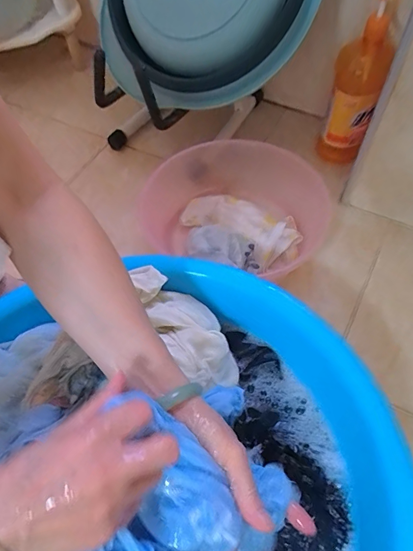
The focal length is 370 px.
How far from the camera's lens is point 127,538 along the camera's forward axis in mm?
243

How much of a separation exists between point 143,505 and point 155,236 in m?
0.46

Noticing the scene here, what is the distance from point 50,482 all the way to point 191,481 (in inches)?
4.28

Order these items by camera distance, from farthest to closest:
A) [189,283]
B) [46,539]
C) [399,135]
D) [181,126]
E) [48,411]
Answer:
[181,126]
[399,135]
[189,283]
[48,411]
[46,539]

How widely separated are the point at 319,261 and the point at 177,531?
0.48m

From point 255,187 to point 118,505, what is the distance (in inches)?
22.69

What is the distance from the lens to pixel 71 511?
20.8 cm

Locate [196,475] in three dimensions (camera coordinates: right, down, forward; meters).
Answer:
(-0.008, 0.158, 0.274)

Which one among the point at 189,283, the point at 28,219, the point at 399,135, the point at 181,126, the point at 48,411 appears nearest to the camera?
the point at 28,219

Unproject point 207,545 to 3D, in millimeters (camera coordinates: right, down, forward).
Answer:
(1, 205, 255)

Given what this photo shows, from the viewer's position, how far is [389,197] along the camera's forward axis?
672 mm

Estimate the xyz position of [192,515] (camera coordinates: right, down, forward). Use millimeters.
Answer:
(-10, 180, 256)

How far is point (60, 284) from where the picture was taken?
0.30 m

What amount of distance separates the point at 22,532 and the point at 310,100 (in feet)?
2.83

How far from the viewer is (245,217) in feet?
2.15

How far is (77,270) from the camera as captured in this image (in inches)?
11.92

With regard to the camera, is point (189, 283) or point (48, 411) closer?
point (48, 411)

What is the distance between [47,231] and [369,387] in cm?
32.0

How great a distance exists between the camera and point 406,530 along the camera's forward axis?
29.2 centimetres

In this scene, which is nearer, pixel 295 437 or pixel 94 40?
pixel 295 437

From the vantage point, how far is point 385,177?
2.156 feet

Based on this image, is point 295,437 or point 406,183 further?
point 406,183

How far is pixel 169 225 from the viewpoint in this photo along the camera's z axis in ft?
2.17
